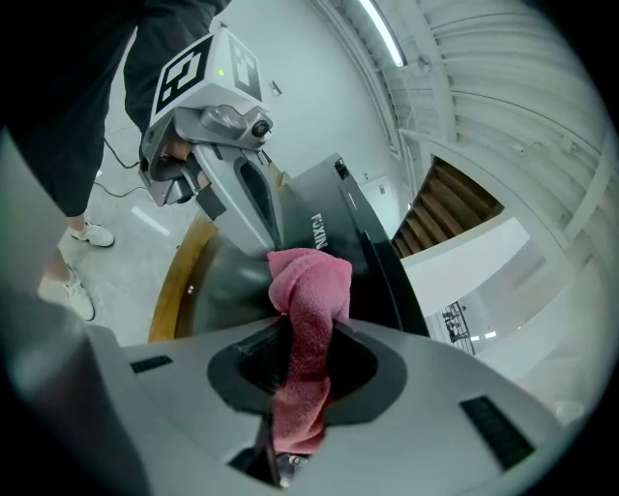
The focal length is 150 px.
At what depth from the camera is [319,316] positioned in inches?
3.43

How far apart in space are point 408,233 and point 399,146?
1.790m

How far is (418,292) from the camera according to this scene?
1.545 m

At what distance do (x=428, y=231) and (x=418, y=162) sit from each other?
1370 millimetres

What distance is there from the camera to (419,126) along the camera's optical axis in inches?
64.21

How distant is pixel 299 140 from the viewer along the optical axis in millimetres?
2726

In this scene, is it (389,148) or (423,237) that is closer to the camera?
(423,237)

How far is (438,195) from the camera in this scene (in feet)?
5.978

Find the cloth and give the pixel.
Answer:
(307, 291)

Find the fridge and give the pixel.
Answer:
[363,242]

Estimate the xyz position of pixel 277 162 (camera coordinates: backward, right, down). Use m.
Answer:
(-3.055, -0.689, -1.878)

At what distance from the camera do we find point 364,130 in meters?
2.521

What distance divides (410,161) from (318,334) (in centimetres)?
345.5

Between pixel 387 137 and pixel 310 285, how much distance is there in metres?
3.804

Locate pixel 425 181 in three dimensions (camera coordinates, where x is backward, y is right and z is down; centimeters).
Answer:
(-195.2, 197.5, -105.3)

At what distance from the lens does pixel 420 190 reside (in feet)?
6.864

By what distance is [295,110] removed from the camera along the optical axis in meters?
2.273

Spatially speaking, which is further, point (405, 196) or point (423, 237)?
point (405, 196)

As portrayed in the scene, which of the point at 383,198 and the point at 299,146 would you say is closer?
the point at 299,146
